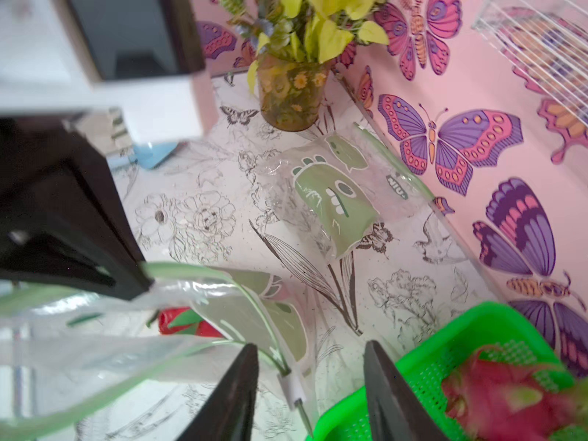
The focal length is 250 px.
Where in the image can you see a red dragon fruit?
[179,325]

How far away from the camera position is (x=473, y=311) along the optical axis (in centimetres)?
34.9

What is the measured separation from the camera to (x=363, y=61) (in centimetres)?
63.5

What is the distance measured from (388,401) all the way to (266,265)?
0.39 m

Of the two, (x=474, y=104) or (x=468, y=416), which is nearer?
(x=468, y=416)

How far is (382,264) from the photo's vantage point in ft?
1.53

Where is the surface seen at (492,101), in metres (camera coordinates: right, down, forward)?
(0.336, -0.188, 0.392)

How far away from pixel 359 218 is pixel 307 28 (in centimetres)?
32.7

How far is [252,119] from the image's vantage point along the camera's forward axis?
0.60 m

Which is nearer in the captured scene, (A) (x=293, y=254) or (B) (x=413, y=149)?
(A) (x=293, y=254)

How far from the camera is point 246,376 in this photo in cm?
8.1

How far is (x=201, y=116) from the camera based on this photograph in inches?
3.72

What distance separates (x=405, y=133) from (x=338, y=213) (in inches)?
12.61

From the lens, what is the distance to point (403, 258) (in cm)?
47.8

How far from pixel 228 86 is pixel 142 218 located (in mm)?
376

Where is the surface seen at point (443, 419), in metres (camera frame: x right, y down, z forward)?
(0.227, 0.280, 0.363)

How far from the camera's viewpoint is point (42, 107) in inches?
3.39

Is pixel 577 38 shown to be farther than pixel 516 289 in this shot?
No
